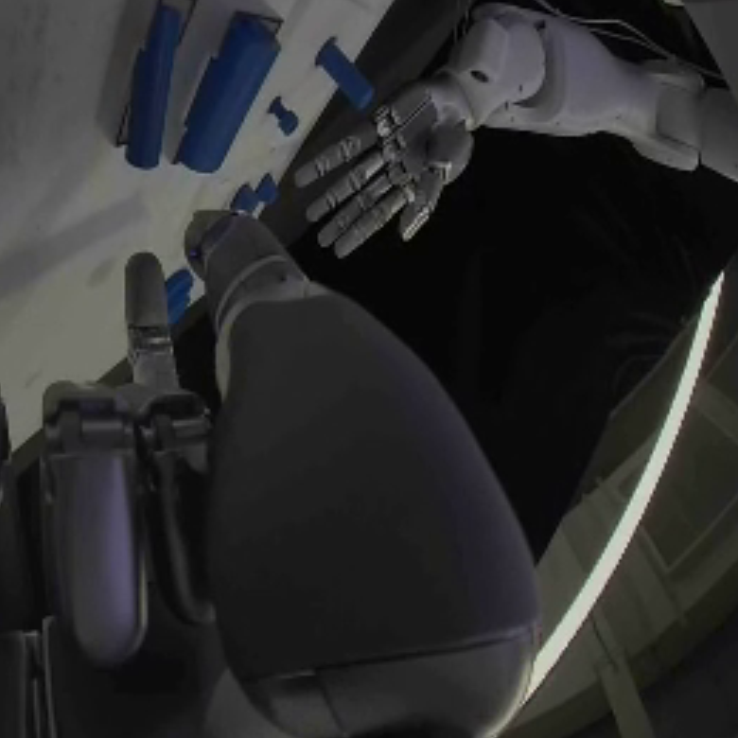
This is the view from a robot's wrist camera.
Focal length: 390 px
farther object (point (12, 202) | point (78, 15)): point (12, 202)
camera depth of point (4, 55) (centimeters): 6.0
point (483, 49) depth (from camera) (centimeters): 35.4
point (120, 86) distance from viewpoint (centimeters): 11.4
